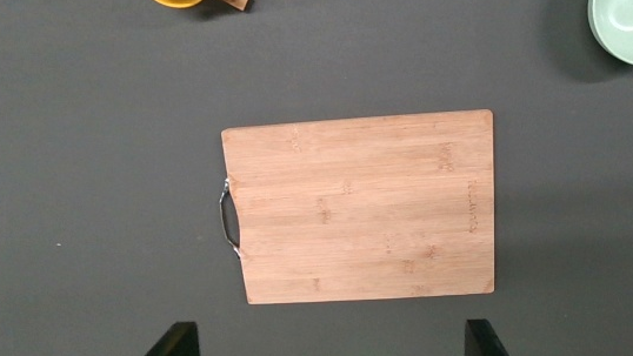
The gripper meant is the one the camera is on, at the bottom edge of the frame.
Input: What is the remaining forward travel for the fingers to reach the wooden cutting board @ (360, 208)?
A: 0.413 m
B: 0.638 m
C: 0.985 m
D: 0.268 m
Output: A
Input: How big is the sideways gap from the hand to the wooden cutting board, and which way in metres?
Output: 0.007 m to the right.
